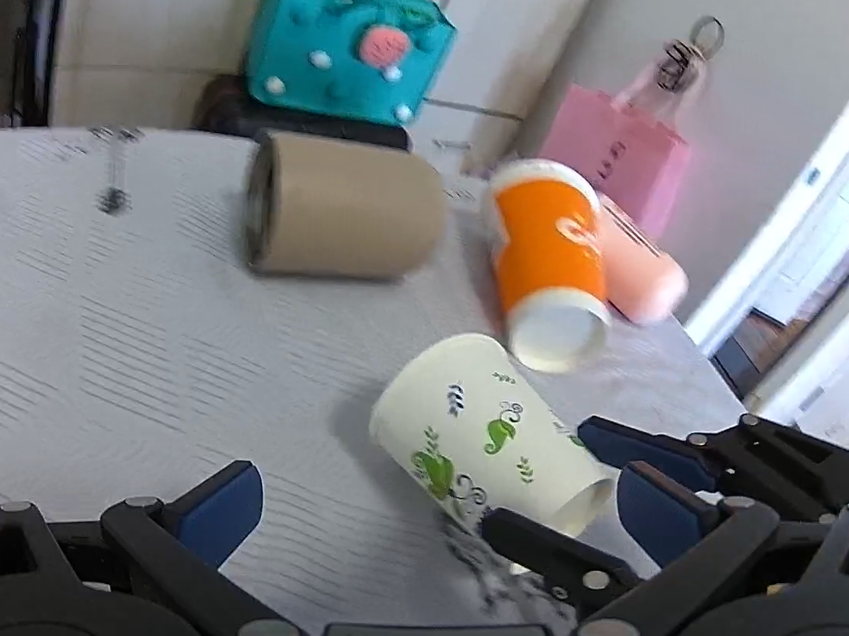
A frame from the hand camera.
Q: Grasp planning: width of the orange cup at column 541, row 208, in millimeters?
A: approximately 65 mm
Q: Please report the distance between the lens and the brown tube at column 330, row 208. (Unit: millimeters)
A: approximately 277 mm
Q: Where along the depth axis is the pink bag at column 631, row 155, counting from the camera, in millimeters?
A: approximately 968 mm
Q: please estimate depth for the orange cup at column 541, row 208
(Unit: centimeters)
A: approximately 35.9 cm
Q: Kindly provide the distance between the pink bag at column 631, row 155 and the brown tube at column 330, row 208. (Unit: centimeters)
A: approximately 84.1 cm
